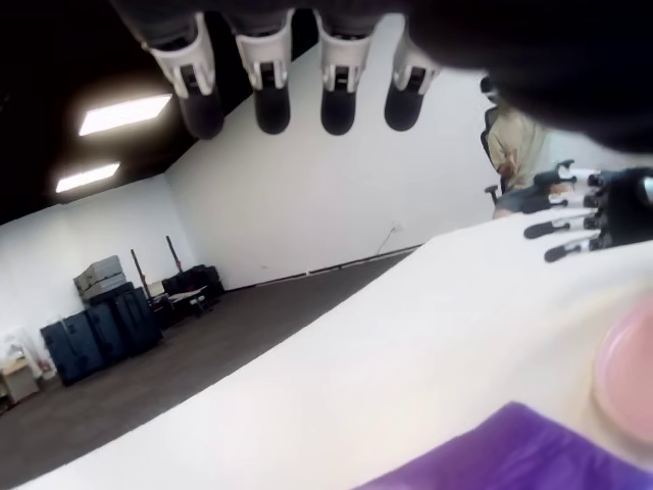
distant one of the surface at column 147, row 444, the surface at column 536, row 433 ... The surface at column 147, row 444
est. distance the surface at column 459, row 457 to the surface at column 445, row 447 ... 0.5 inches
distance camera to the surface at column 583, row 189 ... 12.6 inches
